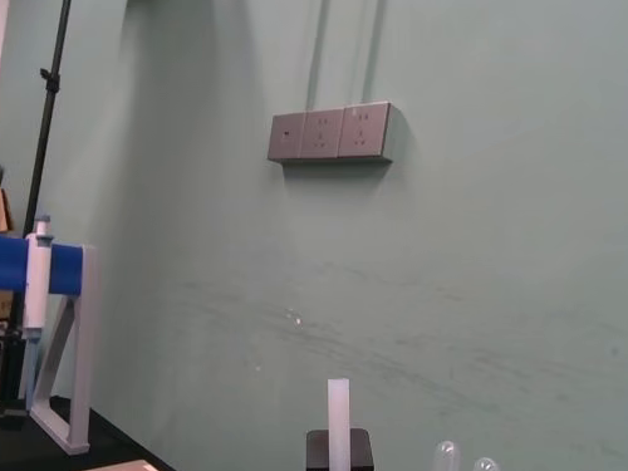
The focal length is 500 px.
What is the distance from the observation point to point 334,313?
0.85 meters

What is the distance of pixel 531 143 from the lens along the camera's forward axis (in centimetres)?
67.2

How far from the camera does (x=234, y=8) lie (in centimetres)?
117.0

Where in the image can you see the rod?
(339, 423)

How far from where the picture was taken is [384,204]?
81.3 centimetres

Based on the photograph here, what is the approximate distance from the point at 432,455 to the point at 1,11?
273.4cm

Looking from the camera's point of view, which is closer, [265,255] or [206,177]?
[265,255]

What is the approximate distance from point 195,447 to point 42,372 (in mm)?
435

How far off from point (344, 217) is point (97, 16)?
1.33 metres

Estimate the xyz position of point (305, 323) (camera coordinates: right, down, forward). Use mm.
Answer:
(-15, 160, 888)

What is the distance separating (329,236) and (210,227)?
353mm

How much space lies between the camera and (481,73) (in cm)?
73.6

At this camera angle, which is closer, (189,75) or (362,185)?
(362,185)

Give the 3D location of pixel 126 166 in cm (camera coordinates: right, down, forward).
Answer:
(-53.7, -19.6, 141.8)

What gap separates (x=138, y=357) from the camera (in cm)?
124.3

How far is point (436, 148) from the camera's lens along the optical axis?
30.13 inches

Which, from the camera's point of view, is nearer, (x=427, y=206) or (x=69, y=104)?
(x=427, y=206)

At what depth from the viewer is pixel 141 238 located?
4.294 ft
